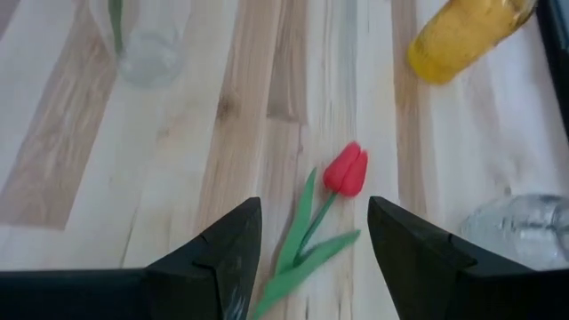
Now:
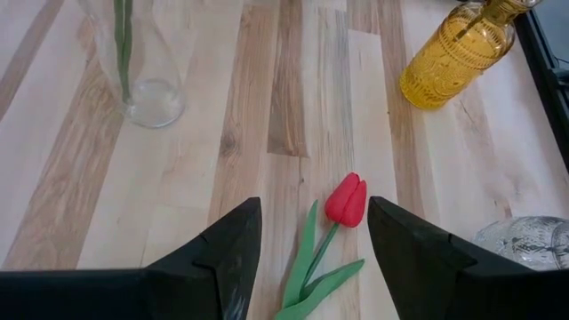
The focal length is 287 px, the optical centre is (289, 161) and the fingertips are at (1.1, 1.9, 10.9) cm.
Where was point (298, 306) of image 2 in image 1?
[291, 273]
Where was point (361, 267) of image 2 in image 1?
[356, 238]
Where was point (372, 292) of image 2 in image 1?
[366, 263]
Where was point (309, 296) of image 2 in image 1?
[303, 263]
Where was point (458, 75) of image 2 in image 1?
[470, 46]
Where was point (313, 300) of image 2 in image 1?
[307, 268]
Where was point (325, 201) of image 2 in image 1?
[324, 170]
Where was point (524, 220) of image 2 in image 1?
[523, 198]
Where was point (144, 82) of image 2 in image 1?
[138, 35]
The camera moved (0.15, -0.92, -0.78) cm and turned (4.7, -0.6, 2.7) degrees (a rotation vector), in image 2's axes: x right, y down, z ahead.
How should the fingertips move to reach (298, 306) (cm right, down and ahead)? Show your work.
Same point in image 1: (291, 273)
Lens distortion: small
With the camera's turn undone = (291, 273) rotated by (-4.7, 0.6, -2.7) degrees = (300, 301)
Parallax in y = 301 − 306 = -5 px, too small to triangulate
Depth ≈ 21.4 cm
Right of the camera = (x − centre x) × depth ÷ focal length = (298 − 289) × 21.4 ÷ 287 = 0.7 cm
Down from the camera = (y − centre y) × depth ÷ focal length = (306 − 161) × 21.4 ÷ 287 = 10.8 cm
From the fingertips = (right, down, depth) − fingertips = (0.7, 10.8, 21.4) − (1.1, 1.9, 10.9) = (-0.4, 8.9, 10.5) cm
Would closing now pinch that exact spot? no
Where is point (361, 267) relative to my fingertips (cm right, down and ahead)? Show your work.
Same point in image 1: (356, 238)
Lens distortion: small
With the camera's turn undone = (356, 238) rotated by (-4.7, 0.6, -2.7) degrees = (365, 261)
Parallax in y = 261 − 267 = -6 px, too small to triangulate
Depth ≈ 24.7 cm
Right of the camera = (x − centre x) × depth ÷ focal length = (361 − 289) × 24.7 ÷ 287 = 6.2 cm
Down from the camera = (y − centre y) × depth ÷ focal length = (267 − 161) × 24.7 ÷ 287 = 9.1 cm
From the fingertips = (right, down, depth) − fingertips = (6.2, 9.1, 24.7) − (1.1, 1.9, 10.9) = (5.1, 7.2, 13.8) cm
Would closing now pinch that exact spot? no
